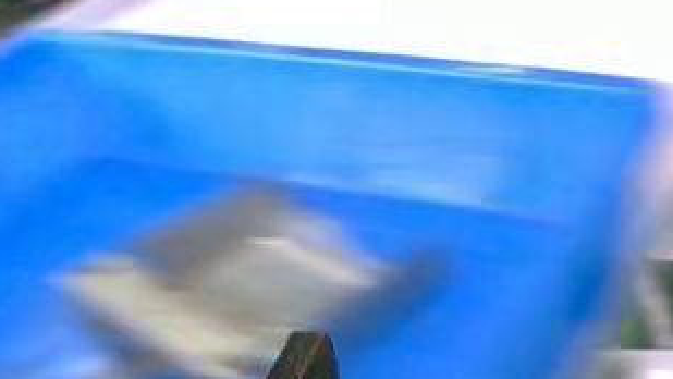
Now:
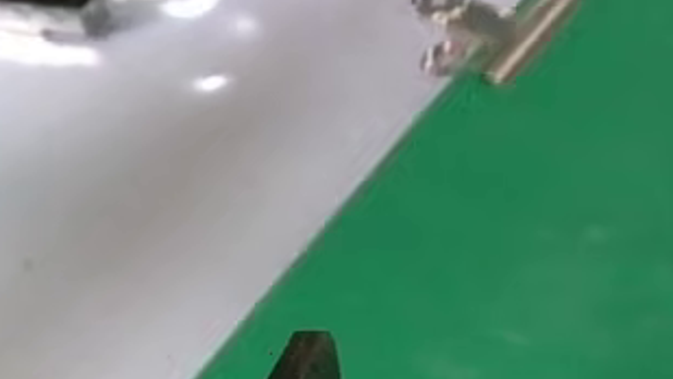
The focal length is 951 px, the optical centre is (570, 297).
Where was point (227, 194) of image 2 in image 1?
out of view
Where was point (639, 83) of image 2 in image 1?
out of view
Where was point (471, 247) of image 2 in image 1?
out of view
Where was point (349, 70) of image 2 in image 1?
out of view
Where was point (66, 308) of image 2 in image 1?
out of view
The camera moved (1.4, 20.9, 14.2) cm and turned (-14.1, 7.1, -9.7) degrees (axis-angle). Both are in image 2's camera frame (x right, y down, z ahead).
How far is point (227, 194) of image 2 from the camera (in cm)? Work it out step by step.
Same point in image 1: out of view, so can't triangulate
Depth ≈ 48.9 cm
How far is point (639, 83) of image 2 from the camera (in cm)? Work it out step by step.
Same point in image 1: out of view, so can't triangulate
Depth ≈ 39.7 cm
